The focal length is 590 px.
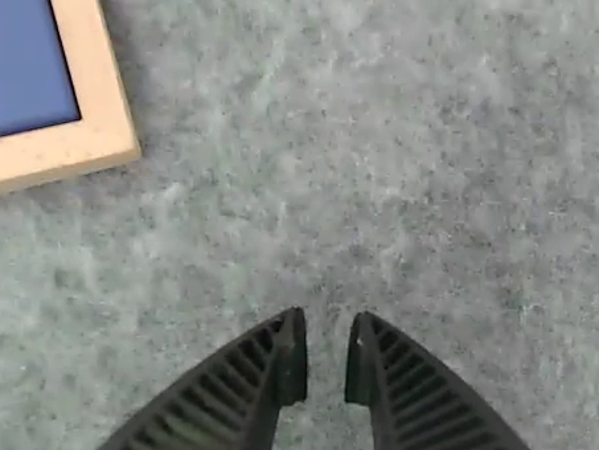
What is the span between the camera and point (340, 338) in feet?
0.470

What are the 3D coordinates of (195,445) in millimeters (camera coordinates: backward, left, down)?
(-90, 15, 32)

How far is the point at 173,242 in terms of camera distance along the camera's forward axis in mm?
143

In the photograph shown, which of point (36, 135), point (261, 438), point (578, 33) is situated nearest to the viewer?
point (261, 438)

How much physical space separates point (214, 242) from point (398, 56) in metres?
0.069

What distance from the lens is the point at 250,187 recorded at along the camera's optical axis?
0.148 metres

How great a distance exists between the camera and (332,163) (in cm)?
15.1

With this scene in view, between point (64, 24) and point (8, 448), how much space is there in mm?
93

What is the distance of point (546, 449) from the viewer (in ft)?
0.472

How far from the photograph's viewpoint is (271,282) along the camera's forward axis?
144mm

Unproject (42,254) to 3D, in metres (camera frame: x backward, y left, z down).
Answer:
(-0.140, 0.057, 0.007)

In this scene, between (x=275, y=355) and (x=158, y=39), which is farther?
(x=158, y=39)

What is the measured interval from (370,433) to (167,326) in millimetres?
54

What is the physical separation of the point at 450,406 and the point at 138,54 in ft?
0.361

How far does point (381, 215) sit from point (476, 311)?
3.5 cm

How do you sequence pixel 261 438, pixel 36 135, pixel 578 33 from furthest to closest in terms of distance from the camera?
pixel 578 33 → pixel 36 135 → pixel 261 438

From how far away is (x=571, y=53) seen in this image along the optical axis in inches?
6.45

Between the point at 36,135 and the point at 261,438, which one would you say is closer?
the point at 261,438

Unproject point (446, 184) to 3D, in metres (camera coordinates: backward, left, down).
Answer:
(-0.153, -0.038, -0.011)

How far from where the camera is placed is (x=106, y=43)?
0.141 meters

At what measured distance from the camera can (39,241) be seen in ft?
0.460

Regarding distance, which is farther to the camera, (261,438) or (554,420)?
(554,420)

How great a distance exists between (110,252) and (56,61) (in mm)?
44
